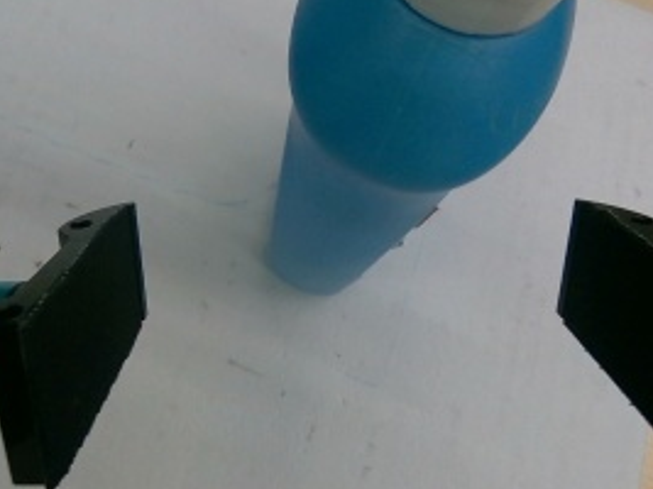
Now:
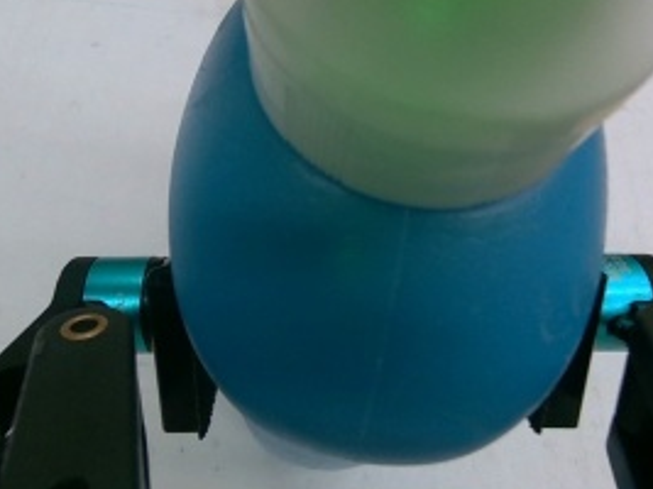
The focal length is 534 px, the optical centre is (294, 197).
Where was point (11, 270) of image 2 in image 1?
[92, 93]
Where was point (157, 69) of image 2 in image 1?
out of view
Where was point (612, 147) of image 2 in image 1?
[620, 115]
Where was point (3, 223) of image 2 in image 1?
[91, 54]
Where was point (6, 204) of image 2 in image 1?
[95, 38]
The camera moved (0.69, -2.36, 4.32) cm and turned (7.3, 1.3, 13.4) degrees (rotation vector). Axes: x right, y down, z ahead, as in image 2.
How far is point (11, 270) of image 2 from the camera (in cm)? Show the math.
Same point in image 1: (92, 93)
Lens distortion: small
With the camera's turn undone = (92, 93) rotated by (-7.3, -1.3, -13.4) degrees = (70, 212)
Shift in x = 70 - 11 = 59 px
Pixels from centre = 70 - 294 = -224 px
Depth = (focal length × move right - pixels from centre × move ahead) / shift = (534 × 0.69 - (-224) × 4.32) / 59 = (368.46 - (-967.68)) / 59 = 1336.14 / 59 = 22.6 cm
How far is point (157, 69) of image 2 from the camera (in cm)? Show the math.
Same point in image 1: out of view, so can't triangulate
Depth by eye ≈ 26.9 cm
